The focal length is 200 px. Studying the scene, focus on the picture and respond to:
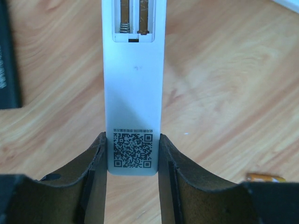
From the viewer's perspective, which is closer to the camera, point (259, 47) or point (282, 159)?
point (259, 47)

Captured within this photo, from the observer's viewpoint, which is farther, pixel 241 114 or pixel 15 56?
pixel 241 114

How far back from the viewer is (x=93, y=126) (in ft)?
0.720

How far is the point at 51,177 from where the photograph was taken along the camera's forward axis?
70 mm

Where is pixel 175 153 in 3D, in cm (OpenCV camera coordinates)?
(1.3, 2.2, 10.5)

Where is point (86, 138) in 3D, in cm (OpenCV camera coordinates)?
(-7.0, 3.0, 22.1)

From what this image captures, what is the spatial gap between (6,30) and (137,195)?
224mm

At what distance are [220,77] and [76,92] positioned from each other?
0.157m

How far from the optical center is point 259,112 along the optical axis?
0.236 metres

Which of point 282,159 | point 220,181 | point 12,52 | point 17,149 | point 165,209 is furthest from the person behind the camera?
point 282,159

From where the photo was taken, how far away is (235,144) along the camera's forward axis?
9.40 inches

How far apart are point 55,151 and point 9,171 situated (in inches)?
2.34

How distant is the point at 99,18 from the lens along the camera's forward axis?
20.6 cm

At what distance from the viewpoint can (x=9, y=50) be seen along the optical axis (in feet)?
0.619

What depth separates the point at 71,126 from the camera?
0.712ft

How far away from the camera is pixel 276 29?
8.89 inches

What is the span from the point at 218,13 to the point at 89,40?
0.453ft
